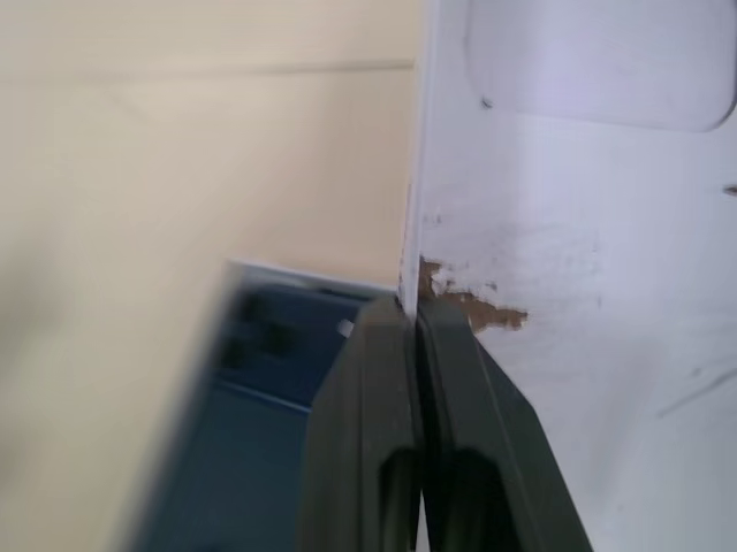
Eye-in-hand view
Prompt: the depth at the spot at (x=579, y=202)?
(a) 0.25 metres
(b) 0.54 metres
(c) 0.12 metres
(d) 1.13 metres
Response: c

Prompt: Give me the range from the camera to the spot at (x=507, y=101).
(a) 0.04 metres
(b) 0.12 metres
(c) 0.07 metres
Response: b

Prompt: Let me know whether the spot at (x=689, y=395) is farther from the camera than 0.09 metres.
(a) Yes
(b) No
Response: a

